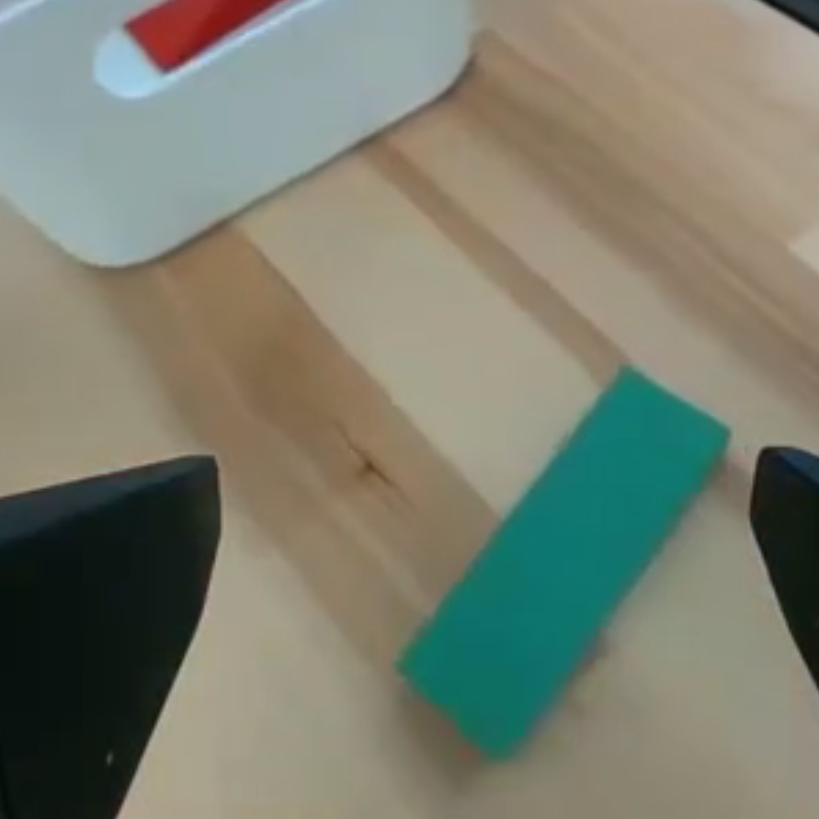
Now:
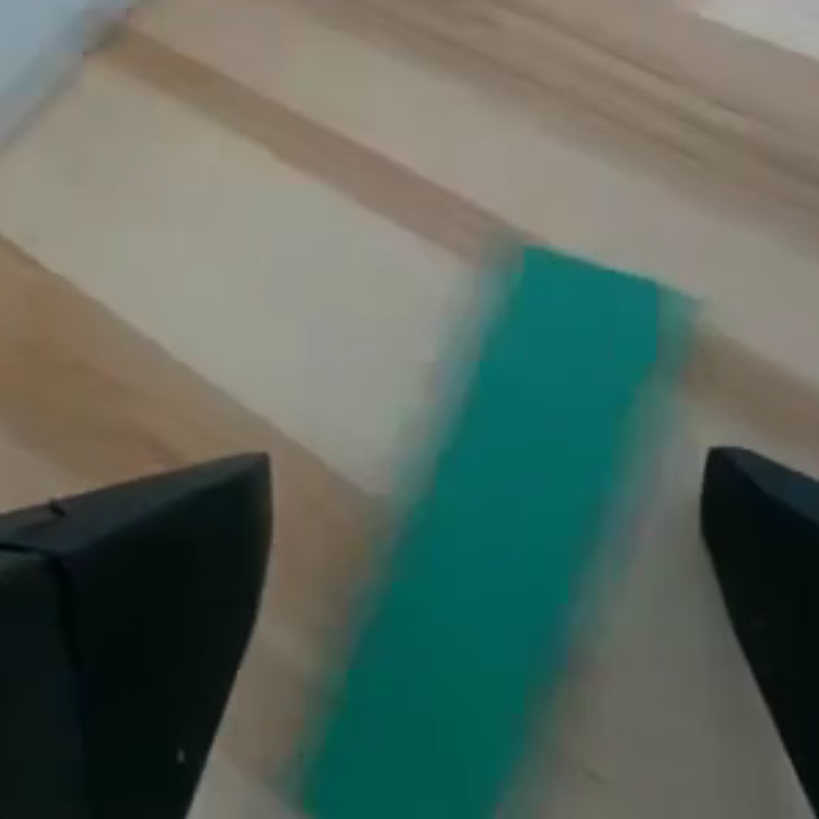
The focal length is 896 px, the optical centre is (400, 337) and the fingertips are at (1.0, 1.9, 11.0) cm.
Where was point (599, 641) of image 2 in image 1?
[629, 643]
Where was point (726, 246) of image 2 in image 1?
[759, 405]
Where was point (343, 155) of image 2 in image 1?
[517, 272]
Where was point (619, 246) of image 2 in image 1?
[685, 382]
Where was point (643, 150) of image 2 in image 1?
[723, 327]
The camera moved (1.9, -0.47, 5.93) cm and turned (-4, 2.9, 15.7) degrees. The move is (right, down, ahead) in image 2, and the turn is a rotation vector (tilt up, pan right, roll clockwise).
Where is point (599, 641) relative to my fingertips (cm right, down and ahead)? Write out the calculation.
Same point in image 1: (629, 643)
Lens distortion: small
With the camera's turn undone = (629, 643) rotated by (4, -2.9, -15.7) degrees = (641, 507)
Disparity in y = 507 - 641 = -134 px
Pixels from centre = 507 - 337 = 170 px
Depth = (focal length * move down - pixels from centre * move ahead) / disparity = (896 * (-0.47) - 170 * 5.93) / (-134) = (-421.12 - 1008.1) / (-134) = -1429.22 / (-134) = 10.7 cm
Right of the camera = (x - centre x) * depth / focal length = (599 - 400) * 10.7 / 896 = 2.4 cm
Down from the camera = (y - centre y) * depth / focal length = (641 - 337) * 10.7 / 896 = 3.6 cm
From the fingertips = (right, down, depth) - fingertips = (2.4, 3.6, 10.7) - (1.0, 1.9, 11.0) = (1.4, 1.7, -0.3) cm
Between the fingers? maybe
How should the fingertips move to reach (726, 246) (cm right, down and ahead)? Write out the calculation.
Same point in image 1: (759, 405)
Lens distortion: small, but the point shifts too little to triangulate reliably
Estimated depth: about 11.8 cm
Right of the camera = (x - centre x) * depth / focal length = (726 - 400) * 11.8 / 896 = 4.3 cm
Down from the camera = (y - centre y) * depth / focal length = (246 - 337) * 11.8 / 896 = -1.2 cm
From the fingertips = (right, down, depth) - fingertips = (4.3, -1.2, 11.8) - (1.0, 1.9, 11.0) = (3.3, -3.1, 0.8) cm
Between the fingers? no
